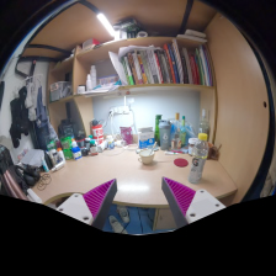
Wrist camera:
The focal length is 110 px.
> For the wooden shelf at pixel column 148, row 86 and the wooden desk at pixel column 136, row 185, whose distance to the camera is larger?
The wooden shelf sits farther back.
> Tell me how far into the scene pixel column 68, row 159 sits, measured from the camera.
It's 701 millimetres away.
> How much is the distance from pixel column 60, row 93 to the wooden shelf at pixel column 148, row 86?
The distance is about 707 millimetres.
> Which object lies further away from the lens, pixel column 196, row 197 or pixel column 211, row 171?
The farther one is pixel column 211, row 171.
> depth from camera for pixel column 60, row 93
Pixel column 60, row 93 sits about 655 millimetres away.
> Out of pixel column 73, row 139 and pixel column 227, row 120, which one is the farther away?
Pixel column 73, row 139, I'd say.
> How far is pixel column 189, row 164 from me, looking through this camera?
About 598 millimetres from the camera.
